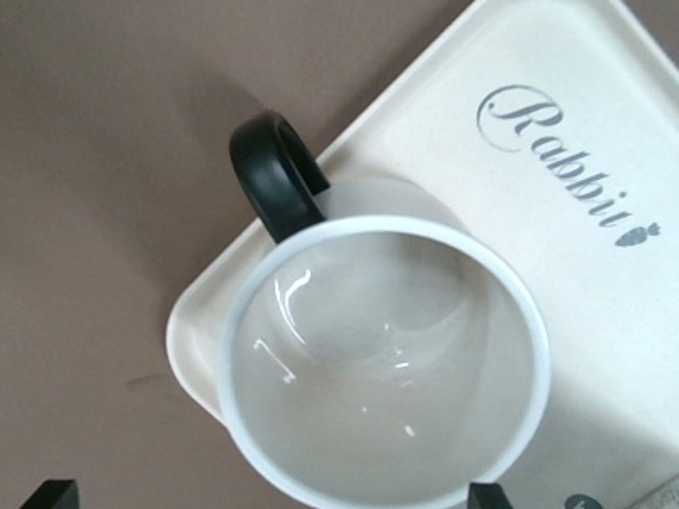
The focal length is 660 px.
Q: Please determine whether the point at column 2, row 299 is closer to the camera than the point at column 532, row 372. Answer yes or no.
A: no
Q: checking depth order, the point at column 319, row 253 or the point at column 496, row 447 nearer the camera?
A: point at column 496, row 447
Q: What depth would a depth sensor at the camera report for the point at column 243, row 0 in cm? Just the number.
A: 24.6
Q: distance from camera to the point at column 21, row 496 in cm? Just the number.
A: 30.4
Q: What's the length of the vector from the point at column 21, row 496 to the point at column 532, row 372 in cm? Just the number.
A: 25.0
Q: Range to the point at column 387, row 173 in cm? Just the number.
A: 25.9
